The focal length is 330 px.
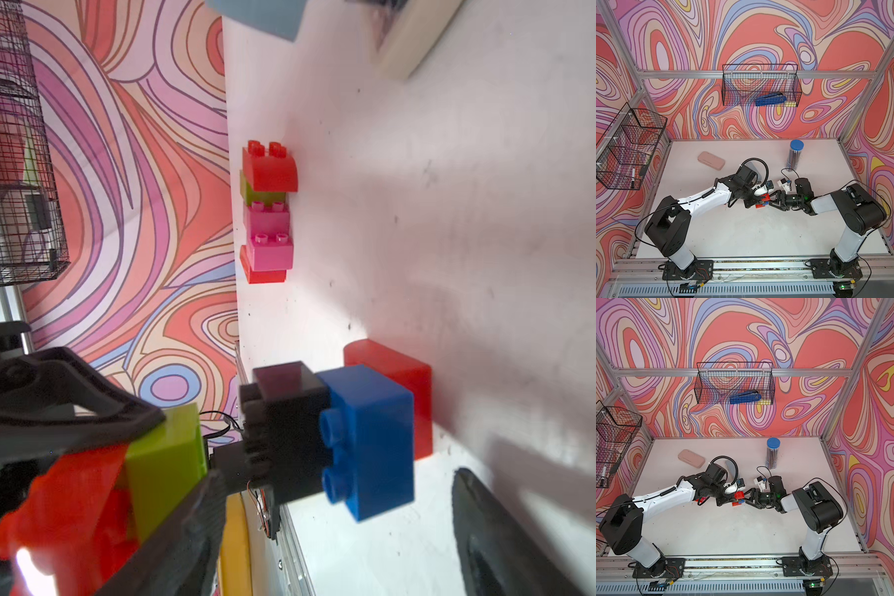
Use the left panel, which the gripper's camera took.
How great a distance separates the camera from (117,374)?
0.73 meters

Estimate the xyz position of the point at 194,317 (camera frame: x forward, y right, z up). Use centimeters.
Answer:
(74.6, -21.5, -3.9)

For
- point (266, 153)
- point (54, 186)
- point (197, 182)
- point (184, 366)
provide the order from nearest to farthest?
point (266, 153) < point (54, 186) < point (197, 182) < point (184, 366)

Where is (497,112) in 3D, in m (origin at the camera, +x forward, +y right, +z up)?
(0.077, 0.050, 0.043)

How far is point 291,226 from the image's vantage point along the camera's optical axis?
0.914 feet

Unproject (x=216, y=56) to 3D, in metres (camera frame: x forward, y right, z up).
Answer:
(0.640, -0.144, 0.415)

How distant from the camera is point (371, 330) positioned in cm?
15.3

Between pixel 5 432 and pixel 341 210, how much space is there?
15.2cm

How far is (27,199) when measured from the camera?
19.89 inches

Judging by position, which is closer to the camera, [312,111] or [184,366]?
[312,111]

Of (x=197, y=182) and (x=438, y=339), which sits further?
(x=197, y=182)

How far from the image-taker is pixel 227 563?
764 mm

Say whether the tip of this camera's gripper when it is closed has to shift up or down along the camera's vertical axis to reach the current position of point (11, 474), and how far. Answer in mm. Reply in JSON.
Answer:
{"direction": "down", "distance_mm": 20}

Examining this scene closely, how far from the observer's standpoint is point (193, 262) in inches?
28.24

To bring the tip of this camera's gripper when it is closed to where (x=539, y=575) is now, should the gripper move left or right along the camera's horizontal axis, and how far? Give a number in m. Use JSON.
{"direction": "right", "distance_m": 0.030}

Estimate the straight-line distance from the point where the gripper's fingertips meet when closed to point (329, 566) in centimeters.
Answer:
20.7

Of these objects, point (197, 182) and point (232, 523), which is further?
point (232, 523)

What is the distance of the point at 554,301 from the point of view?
2.68 inches

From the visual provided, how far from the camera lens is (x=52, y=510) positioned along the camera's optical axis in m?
0.09

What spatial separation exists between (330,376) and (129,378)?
730 millimetres

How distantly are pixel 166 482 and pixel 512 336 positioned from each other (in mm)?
107

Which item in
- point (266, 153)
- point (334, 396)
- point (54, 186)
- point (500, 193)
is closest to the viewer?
point (500, 193)

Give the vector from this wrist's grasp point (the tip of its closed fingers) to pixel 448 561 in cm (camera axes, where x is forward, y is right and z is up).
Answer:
(2.1, 4.2, -3.9)

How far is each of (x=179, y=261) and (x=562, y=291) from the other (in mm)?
712

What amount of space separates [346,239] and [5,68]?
2.204 feet

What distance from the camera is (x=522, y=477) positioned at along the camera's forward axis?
0.268 ft

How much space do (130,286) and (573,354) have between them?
0.74 metres
